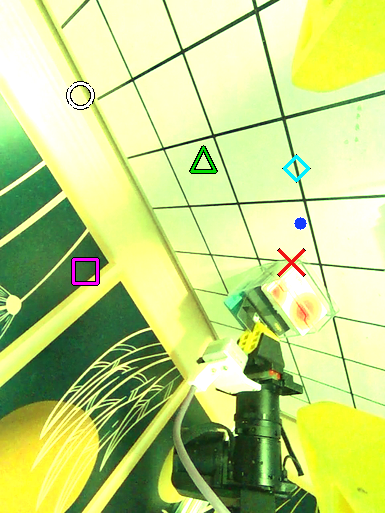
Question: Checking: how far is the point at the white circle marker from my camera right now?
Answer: 0.515 m.

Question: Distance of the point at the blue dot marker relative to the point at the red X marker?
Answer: 0.066 m.

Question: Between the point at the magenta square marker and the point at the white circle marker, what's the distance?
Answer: 0.293 m.

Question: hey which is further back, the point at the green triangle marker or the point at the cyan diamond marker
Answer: The point at the green triangle marker.

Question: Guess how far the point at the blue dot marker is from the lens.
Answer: 0.408 m.

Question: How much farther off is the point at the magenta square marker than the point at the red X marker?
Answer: 0.105 m.

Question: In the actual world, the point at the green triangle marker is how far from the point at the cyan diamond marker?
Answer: 0.135 m.

